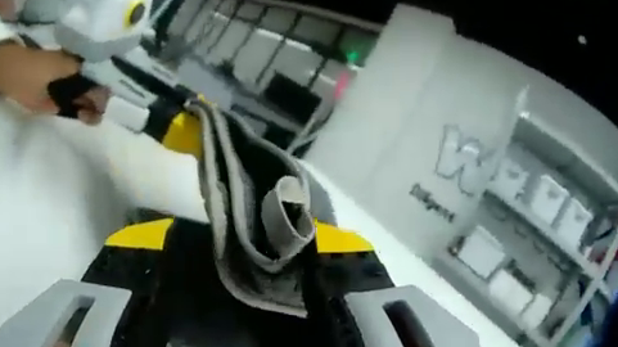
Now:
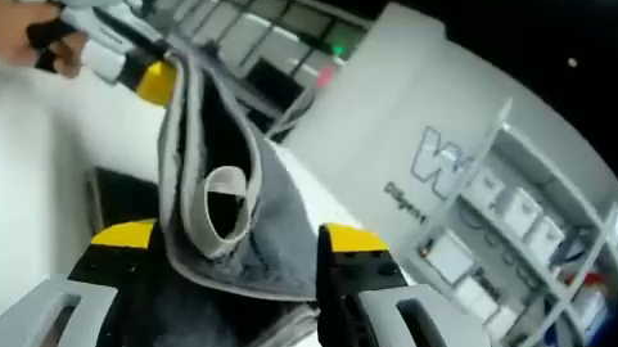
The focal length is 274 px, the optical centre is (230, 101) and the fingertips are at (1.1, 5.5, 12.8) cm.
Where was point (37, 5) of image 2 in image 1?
[55, 56]
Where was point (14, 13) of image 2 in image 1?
[32, 63]
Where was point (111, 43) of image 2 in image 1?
[133, 96]
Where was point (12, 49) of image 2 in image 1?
[32, 97]
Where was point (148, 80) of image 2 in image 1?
[173, 131]
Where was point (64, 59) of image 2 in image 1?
[88, 111]
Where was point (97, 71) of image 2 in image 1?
[121, 122]
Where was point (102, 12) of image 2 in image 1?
[120, 60]
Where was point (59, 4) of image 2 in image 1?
[78, 57]
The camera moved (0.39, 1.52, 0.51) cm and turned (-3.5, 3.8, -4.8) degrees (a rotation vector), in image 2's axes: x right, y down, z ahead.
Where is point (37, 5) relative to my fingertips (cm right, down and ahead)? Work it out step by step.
Same point in image 1: (55, 56)
Lens distortion: too large to triangulate
Depth by eye: about 17.9 cm
Right of the camera: about -16.4 cm
Down from the camera: about -8.1 cm
Offset = (right, down, depth) - fingertips = (-16.4, -8.1, 17.9) - (1.1, 5.5, 12.8) = (-17.5, -13.6, 5.1) cm
Between the fingers? no
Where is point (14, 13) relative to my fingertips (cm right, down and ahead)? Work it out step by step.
Same point in image 1: (32, 63)
Lens distortion: too large to triangulate
Depth by eye: about 17.4 cm
Right of the camera: about -18.9 cm
Down from the camera: about -7.7 cm
Offset = (right, down, depth) - fingertips = (-18.9, -7.7, 17.4) - (1.1, 5.5, 12.8) = (-20.0, -13.2, 4.6) cm
Between the fingers? no
